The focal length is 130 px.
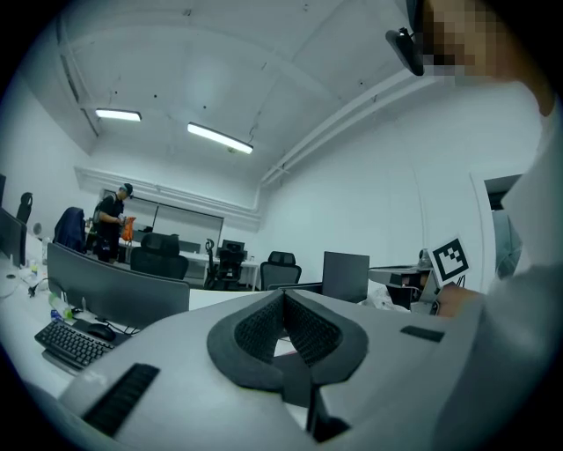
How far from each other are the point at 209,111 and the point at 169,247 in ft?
8.233

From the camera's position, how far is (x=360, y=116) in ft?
3.928

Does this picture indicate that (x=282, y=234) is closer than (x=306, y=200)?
No

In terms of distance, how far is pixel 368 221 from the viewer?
128.2 cm

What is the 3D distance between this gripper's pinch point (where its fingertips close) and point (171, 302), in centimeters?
58.1

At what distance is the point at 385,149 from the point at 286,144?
78.89 inches

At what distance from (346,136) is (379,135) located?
1.924 ft

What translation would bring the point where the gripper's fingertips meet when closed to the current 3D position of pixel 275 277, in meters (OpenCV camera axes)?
(-0.088, 0.622, 1.487)

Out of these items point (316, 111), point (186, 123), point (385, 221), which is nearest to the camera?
point (385, 221)

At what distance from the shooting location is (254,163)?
3.320 metres

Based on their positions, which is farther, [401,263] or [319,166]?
[319,166]

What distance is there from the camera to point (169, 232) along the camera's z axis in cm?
275.4

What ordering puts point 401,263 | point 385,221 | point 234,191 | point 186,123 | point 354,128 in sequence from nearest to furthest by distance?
point 401,263
point 385,221
point 354,128
point 186,123
point 234,191

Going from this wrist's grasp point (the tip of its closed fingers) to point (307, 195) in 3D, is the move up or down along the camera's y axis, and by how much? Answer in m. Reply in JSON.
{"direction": "up", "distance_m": 0.573}

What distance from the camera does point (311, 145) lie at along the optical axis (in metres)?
1.931

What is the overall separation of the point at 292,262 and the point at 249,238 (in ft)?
7.501

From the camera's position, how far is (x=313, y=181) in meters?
2.220

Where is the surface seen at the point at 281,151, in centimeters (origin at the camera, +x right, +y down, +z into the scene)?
(-2.5, -169.0, 282.5)

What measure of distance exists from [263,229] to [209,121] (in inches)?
111.16

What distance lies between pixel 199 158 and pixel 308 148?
2.802 metres

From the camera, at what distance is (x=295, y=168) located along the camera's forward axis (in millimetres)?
2868

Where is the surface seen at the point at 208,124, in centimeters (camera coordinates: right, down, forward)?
(-151.7, -204.3, 212.6)

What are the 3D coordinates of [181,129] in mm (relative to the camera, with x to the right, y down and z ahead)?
(-2207, -2096, 2116)

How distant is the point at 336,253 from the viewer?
0.723m

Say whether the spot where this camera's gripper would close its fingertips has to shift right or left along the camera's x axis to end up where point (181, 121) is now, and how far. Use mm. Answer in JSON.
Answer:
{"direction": "left", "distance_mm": 2090}

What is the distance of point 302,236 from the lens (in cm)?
218.3

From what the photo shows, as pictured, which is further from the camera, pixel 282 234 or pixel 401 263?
pixel 282 234
